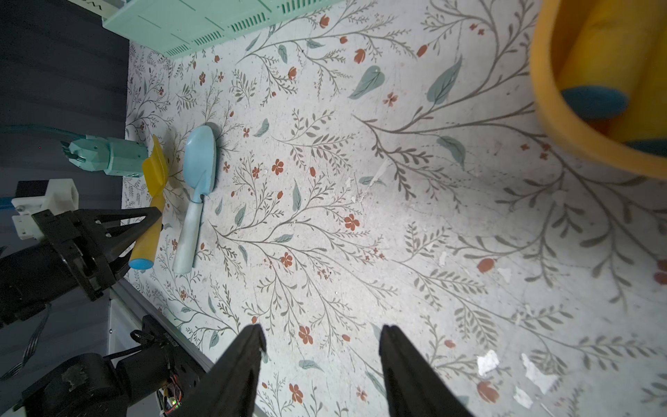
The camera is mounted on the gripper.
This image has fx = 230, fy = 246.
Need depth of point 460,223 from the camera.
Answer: 0.17 meters
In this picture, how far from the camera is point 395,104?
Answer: 0.19 meters
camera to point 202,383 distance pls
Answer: 0.07 meters
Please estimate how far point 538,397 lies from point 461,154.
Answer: 0.15 meters
